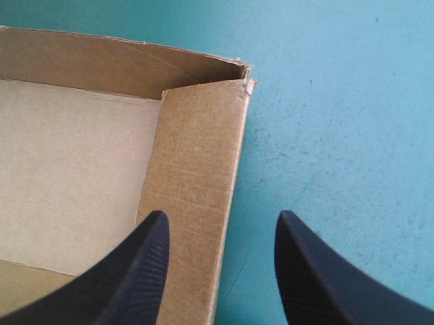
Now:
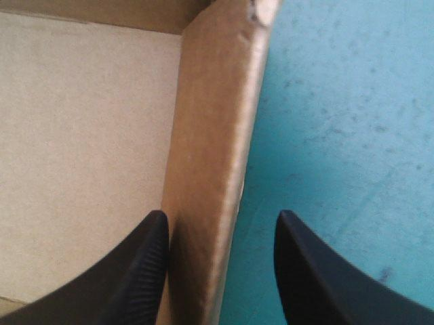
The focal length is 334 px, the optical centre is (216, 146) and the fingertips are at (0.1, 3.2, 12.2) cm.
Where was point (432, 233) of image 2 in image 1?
[338, 209]
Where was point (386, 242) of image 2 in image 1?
[315, 216]
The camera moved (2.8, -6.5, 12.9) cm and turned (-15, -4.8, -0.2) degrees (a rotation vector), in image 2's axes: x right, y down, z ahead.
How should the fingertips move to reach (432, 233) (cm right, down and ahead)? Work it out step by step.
In image 1: (338, 209)
Lens distortion: small
With the camera's turn undone = (338, 209) rotated by (15, 4.8, 0.2) degrees = (369, 122)
Shift in y = 122 - 233 = -111 px
Pixels from centre = 122 - 146 = -24 px
Depth = (focal length * move down - pixels from centre * move ahead) / shift = (334 * (-6.5) - (-24) * 12.9) / (-111) = (-2171 - (-309.6)) / (-111) = -1861.4 / (-111) = 16.8 cm
Right of the camera ~ 10.7 cm
Down from the camera ~ 4.3 cm
Offset = (right, down, depth) - fingertips = (10.7, 4.3, 16.8) - (0.1, 3.2, 12.2) = (10.6, 1.1, 4.6) cm
Would the fingertips close on that exact spot? no
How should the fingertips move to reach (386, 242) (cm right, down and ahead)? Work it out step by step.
In image 1: (315, 216)
Lens distortion: small
With the camera's turn undone = (315, 216) rotated by (15, 4.8, 0.2) degrees = (344, 129)
Shift in y = 129 - 242 = -113 px
Pixels from centre = 129 - 146 = -17 px
Depth = (focal length * move down - pixels from centre * move ahead) / shift = (334 * (-6.5) - (-17) * 12.9) / (-113) = (-2171 - (-219.3)) / (-113) = -1951.7 / (-113) = 17.3 cm
Right of the camera = (x - centre x) * depth / focal length = (386 - 216) * 17.3 / 334 = 8.8 cm
Down from the camera = (y - centre y) * depth / focal length = (242 - 146) * 17.3 / 334 = 5.0 cm
Offset = (right, down, depth) - fingertips = (8.8, 5.0, 17.3) - (0.1, 3.2, 12.2) = (8.7, 1.8, 5.1) cm
Would the fingertips close on that exact spot? no
